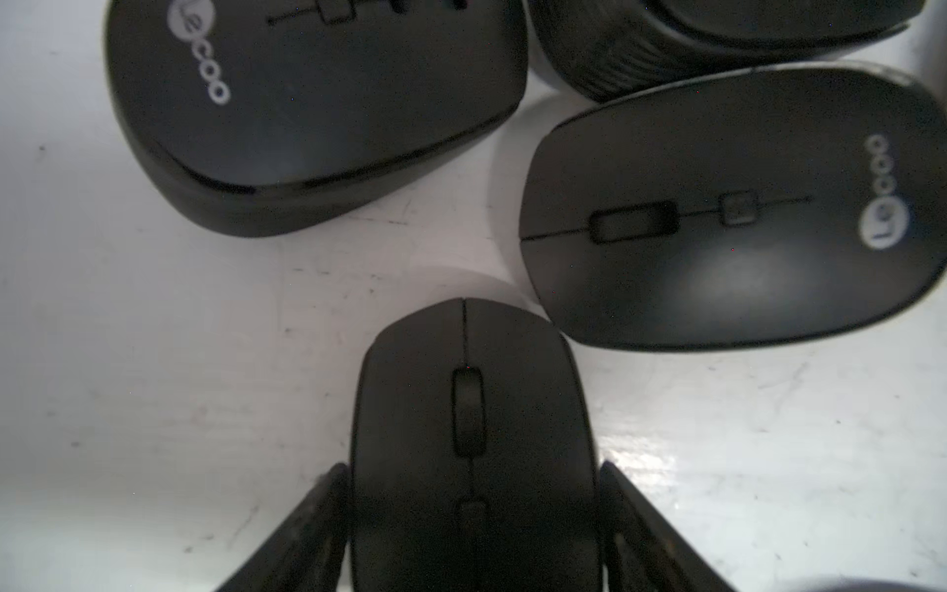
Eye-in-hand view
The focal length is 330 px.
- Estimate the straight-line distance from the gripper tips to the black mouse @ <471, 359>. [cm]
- The black mouse @ <471, 359> is 3.9 centimeters away.
